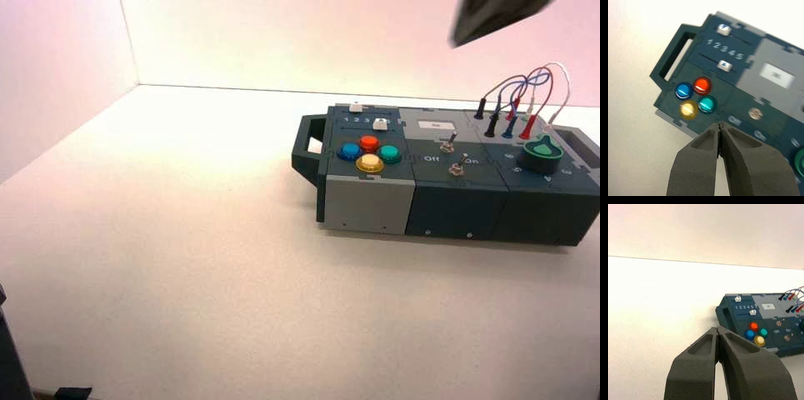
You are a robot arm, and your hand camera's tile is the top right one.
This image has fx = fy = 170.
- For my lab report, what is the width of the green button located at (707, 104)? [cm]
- I'd estimate 2.7 cm.
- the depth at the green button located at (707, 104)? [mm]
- Estimated at 279 mm.
